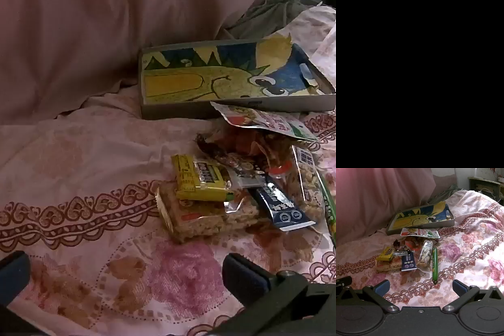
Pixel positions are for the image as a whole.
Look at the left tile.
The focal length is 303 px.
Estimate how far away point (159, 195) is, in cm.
32.9
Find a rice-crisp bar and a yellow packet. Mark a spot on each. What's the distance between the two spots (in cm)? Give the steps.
Rice-crisp bar: pixel (198, 219), depth ~ 29.5 cm
Yellow packet: pixel (198, 179), depth ~ 31.5 cm
Gap across the image ~ 4.1 cm
Depth gap = 31.5 - 29.5 = 2.0 cm
Total distance = sqrt(gap across the image**2 + depth gap**2) = sqrt(4.1**2 + 2.0**2) = 4.6 cm
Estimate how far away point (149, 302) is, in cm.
25.0
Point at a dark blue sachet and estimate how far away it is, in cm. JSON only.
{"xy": [282, 209], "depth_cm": 28.7}
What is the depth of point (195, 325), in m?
0.229
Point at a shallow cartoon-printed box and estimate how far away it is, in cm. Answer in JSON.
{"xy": [229, 75], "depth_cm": 55.7}
